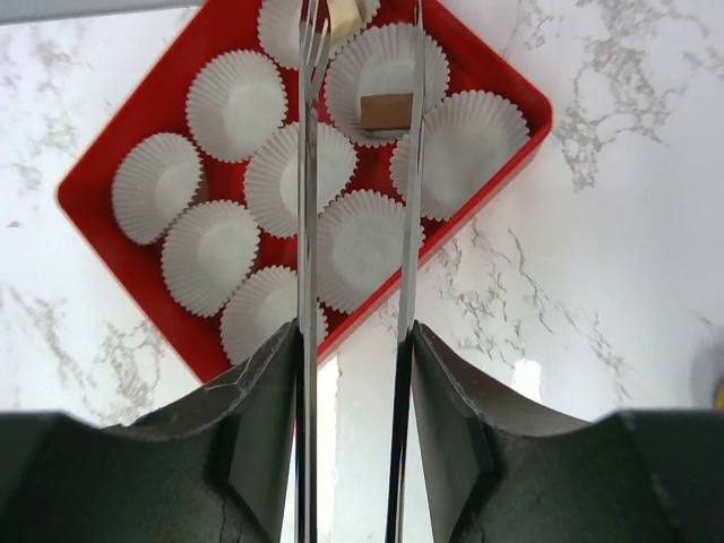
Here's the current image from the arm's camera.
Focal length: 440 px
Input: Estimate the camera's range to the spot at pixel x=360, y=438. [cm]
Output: roughly 30.5 centimetres
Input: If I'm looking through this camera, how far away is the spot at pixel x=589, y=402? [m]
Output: roughly 0.271 metres
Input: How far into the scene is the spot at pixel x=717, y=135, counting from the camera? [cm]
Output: roughly 25.5 centimetres
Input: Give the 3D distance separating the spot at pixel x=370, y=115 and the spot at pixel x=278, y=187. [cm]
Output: roughly 7.4 centimetres
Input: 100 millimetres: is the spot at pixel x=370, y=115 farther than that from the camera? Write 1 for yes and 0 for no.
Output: 1
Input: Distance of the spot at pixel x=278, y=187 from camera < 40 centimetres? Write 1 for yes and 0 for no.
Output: 1
